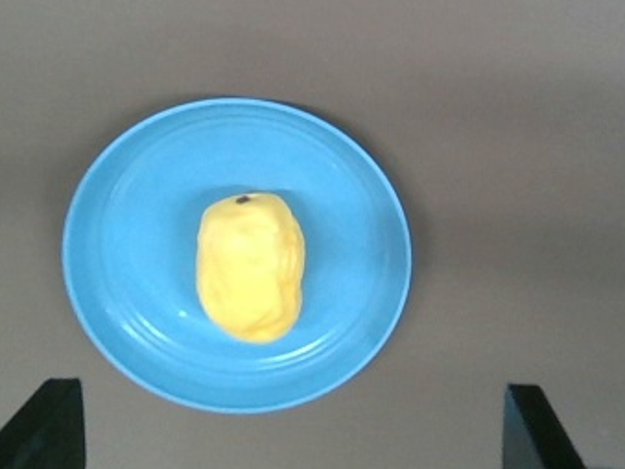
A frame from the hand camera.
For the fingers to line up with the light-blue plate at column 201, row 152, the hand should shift 0.070 m to the left.
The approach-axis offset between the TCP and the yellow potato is 0.214 m.
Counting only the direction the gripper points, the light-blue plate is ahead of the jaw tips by 0.249 m.
